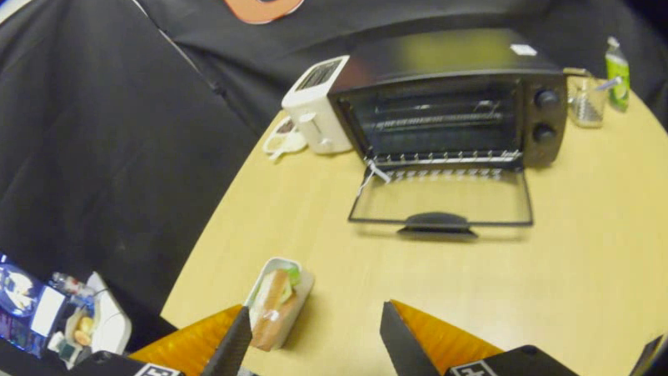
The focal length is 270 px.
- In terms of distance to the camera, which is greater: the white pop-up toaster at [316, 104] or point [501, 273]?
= white pop-up toaster at [316, 104]
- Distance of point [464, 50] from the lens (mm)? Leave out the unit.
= 336
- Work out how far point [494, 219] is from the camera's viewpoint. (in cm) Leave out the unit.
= 35
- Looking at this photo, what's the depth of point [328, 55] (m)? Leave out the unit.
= 0.75
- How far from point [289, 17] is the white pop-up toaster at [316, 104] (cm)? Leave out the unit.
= 48
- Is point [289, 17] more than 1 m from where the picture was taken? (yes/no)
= No.
